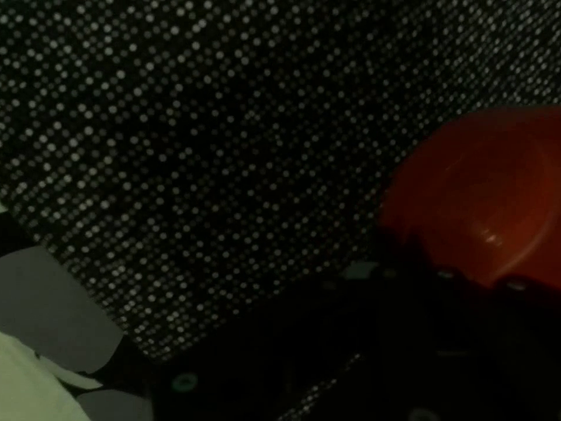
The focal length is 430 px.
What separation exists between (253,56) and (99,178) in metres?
0.127

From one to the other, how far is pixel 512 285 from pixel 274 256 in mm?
195

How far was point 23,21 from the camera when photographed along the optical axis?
0.922 feet

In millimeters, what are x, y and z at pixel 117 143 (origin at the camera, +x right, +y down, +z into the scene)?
(-103, -42, 280)

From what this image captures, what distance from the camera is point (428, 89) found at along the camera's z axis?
0.309m

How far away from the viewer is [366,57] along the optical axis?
0.966 ft

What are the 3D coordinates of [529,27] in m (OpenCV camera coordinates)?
(0.199, -0.147, 0.331)

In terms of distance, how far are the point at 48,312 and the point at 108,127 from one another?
7.52 inches

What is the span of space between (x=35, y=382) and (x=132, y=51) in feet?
1.327

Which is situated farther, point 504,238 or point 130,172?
point 130,172

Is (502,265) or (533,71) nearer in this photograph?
(502,265)

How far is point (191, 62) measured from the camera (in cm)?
27.9

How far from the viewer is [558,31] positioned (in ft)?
1.101

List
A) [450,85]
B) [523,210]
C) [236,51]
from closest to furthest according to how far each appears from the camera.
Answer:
[523,210], [236,51], [450,85]

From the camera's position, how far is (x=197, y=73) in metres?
0.279

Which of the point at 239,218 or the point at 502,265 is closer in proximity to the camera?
the point at 502,265

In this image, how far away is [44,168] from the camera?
28.7 cm

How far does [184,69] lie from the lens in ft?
0.913

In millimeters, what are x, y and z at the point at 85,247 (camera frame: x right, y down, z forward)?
(-131, 25, 299)

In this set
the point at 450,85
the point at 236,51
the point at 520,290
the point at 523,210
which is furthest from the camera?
the point at 450,85

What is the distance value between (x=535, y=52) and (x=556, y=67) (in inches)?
0.95

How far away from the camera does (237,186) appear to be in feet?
0.947

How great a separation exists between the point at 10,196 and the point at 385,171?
257mm
